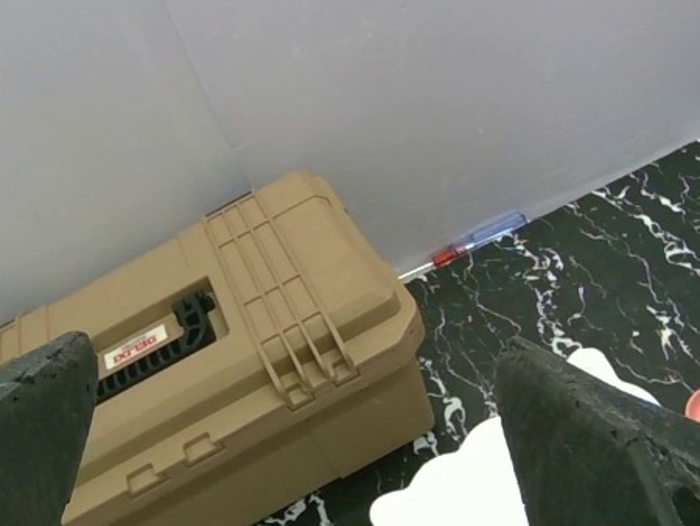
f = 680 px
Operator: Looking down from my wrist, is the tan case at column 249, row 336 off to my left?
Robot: Yes.
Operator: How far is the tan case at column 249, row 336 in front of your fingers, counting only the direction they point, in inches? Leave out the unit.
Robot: 8.2
